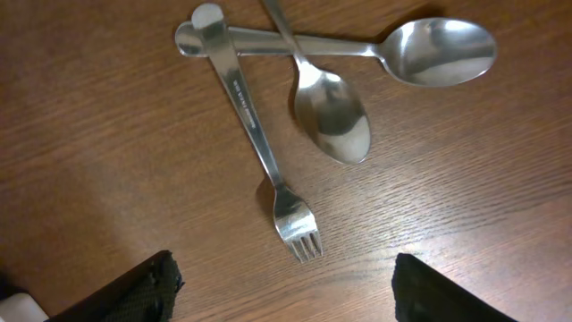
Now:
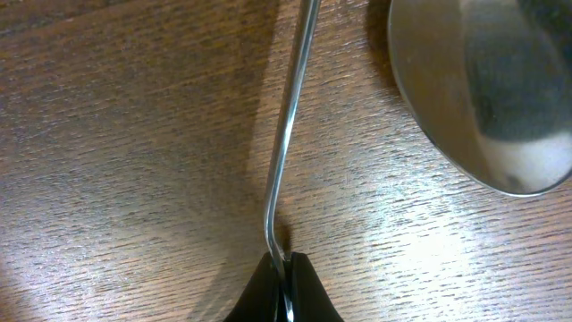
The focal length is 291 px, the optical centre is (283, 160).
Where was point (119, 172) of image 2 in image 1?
[194, 183]
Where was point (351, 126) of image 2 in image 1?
[293, 149]
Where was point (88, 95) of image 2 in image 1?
[182, 151]
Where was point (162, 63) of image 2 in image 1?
[212, 134]
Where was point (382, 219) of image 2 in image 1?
[316, 190]
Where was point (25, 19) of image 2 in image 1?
[159, 125]
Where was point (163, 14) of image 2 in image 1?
[212, 116]
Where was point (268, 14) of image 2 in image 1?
[253, 111]
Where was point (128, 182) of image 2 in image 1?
[198, 187]
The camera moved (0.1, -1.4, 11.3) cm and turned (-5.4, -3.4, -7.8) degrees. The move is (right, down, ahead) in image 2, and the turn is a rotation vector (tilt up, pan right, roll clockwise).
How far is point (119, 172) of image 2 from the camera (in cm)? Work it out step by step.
Same point in image 1: (194, 183)
Lens distortion: small
With the camera's turn undone = (194, 183) rotated by (5.4, 3.4, 7.8) degrees = (212, 145)
Shift in x = 212 - 119 = 93 px
Pixels from centre = 212 - 283 = -71 px
Depth = (focal length * move right - pixels from centre * move ahead) / shift = (291 * 0.1 - (-71) * 11.3) / 93 = (29.1 - (-802.3)) / 93 = 831.4 / 93 = 8.9 cm
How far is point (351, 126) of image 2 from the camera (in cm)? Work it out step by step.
Same point in image 1: (293, 149)
Lens distortion: small
With the camera's turn undone = (293, 149) rotated by (5.4, 3.4, 7.8) degrees = (314, 124)
Shift in x = 314 - 351 = -37 px
Pixels from centre = 314 - 283 = 31 px
Depth = (focal length * move right - pixels from centre * move ahead) / shift = (291 * 0.1 - 31 * 11.3) / (-37) = (29.1 - 350.3) / (-37) = -321.2 / (-37) = 8.7 cm
